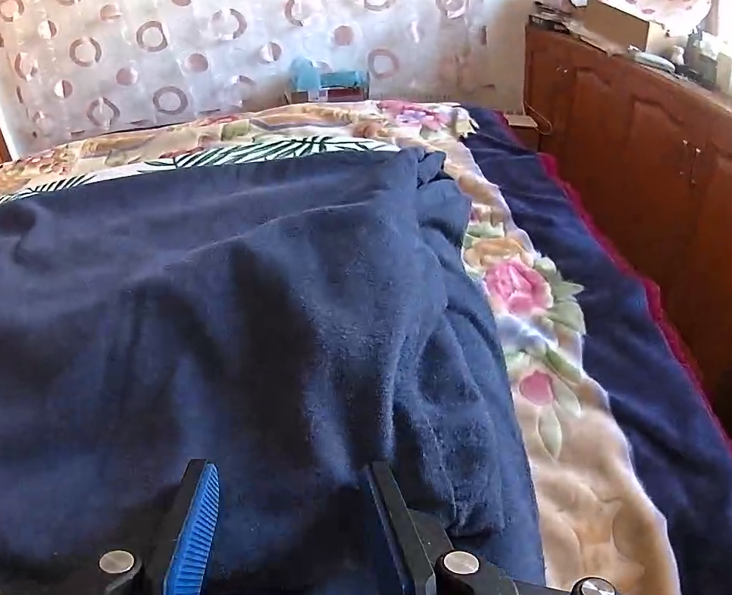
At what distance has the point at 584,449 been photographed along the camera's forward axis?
1.396 ft

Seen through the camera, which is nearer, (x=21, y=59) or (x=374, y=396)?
(x=374, y=396)

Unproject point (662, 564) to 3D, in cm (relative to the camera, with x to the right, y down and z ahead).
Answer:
(28.4, 22.3, 31.0)

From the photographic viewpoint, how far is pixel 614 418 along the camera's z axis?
0.450 metres

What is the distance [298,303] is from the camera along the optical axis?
142mm

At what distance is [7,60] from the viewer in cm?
149.4

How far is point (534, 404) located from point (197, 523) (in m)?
0.458

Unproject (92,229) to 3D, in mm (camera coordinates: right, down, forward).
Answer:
(-156, -44, 236)

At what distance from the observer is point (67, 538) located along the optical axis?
98 mm

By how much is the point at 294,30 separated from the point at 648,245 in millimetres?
1532

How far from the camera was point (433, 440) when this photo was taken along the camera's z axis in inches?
4.63

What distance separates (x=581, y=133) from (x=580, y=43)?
13.39 inches

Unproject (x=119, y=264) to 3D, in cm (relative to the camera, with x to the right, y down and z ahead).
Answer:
(-11.7, -1.8, 20.2)

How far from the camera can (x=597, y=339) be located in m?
0.549

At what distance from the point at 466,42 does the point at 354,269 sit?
200.3cm

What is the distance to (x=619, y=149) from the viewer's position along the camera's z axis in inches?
50.73

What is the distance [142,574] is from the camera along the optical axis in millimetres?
63

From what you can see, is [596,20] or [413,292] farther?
[596,20]

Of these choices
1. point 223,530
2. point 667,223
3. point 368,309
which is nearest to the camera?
point 223,530

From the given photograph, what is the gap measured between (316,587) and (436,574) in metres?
0.044

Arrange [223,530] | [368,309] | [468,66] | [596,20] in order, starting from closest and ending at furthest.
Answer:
[223,530]
[368,309]
[596,20]
[468,66]

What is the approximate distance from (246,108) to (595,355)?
5.919ft

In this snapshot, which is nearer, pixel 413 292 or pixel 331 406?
pixel 331 406
